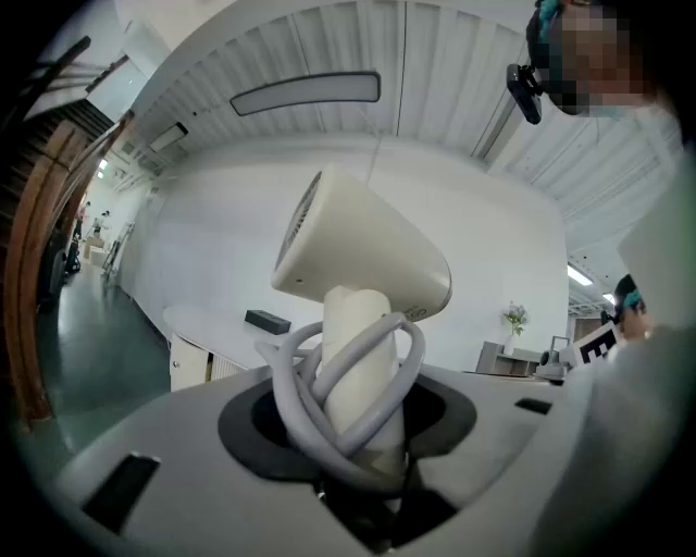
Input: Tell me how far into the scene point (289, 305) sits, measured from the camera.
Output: Around 1025 millimeters.
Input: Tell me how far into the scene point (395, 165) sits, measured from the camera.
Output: Around 1165 millimeters.
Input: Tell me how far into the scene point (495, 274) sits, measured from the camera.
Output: Around 928 millimeters.
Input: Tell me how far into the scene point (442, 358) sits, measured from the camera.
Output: Around 875 millimeters.
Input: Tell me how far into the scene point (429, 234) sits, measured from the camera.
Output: Around 1028 millimeters.
